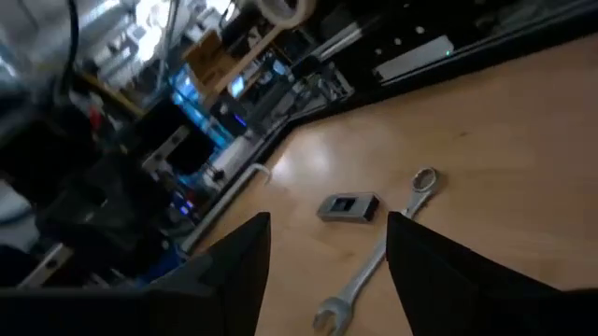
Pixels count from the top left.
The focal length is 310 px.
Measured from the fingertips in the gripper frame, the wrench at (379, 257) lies 4.5 cm to the right, 7.7 cm down and 8.2 cm forward.
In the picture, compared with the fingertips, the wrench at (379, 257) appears lower.
